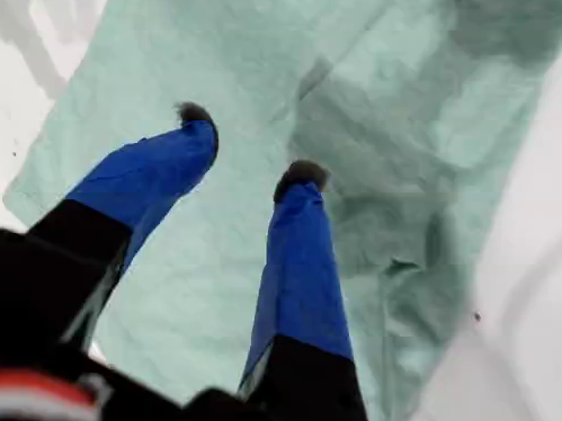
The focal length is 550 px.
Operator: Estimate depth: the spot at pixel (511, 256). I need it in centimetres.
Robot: 24.5 cm.
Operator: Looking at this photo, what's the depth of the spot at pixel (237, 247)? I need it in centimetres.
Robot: 31.8 cm.
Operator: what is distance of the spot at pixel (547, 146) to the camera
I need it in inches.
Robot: 8.9 in.
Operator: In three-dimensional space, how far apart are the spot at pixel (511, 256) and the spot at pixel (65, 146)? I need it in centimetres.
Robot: 29.6 cm.
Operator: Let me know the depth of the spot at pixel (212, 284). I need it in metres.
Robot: 0.340 m.
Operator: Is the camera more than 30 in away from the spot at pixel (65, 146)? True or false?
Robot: False.
